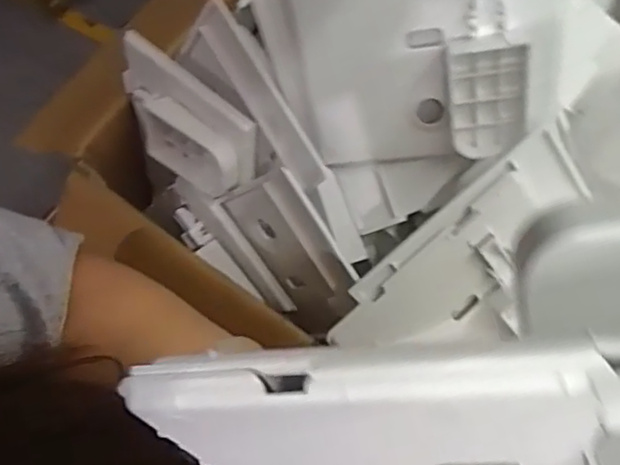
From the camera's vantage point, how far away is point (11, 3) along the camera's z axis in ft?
5.136

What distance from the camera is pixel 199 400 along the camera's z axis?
134 millimetres

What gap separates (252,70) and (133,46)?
3.81 inches

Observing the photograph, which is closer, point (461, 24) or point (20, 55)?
point (461, 24)

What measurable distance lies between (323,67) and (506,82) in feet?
0.364

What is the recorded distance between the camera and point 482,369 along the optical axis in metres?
0.116

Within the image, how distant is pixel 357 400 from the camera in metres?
0.123

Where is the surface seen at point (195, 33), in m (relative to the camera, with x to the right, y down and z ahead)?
(-0.079, -0.137, 0.420)

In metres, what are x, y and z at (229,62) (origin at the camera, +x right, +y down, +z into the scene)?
(-0.055, -0.117, 0.420)

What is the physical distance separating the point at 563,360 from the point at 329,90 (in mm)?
303

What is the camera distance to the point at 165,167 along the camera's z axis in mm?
466

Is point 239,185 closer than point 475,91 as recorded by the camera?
No

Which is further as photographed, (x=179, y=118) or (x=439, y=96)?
(x=179, y=118)

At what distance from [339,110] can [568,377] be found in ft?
0.997

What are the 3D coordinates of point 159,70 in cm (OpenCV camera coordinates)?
(-10.7, -11.5, 43.3)

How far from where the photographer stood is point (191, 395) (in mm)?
135

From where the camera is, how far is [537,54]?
35.9cm

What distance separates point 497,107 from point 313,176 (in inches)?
4.86

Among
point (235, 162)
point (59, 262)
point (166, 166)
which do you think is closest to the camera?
point (59, 262)

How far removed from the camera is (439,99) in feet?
1.242

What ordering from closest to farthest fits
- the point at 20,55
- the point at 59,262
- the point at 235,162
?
the point at 59,262
the point at 235,162
the point at 20,55

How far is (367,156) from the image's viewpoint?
413 millimetres

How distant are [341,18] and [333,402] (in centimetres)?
28.9
